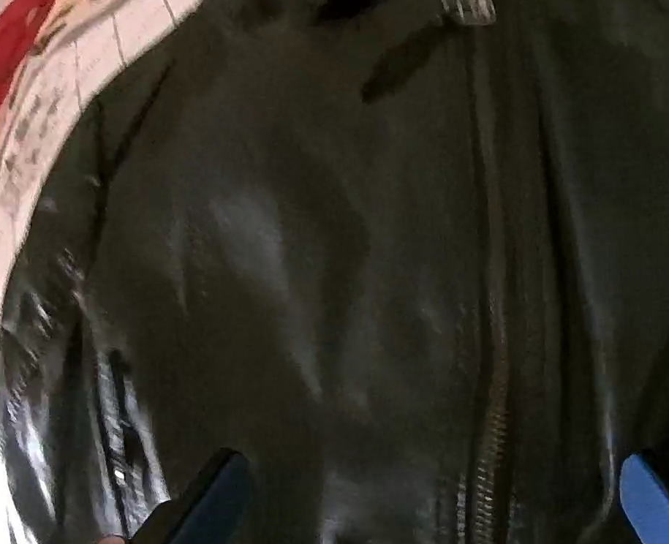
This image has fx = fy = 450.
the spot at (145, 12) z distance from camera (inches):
12.5
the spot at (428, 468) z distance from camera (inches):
5.3
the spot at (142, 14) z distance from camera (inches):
12.6
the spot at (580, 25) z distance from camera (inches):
5.9
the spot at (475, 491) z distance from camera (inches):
5.0
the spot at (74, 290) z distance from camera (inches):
9.7
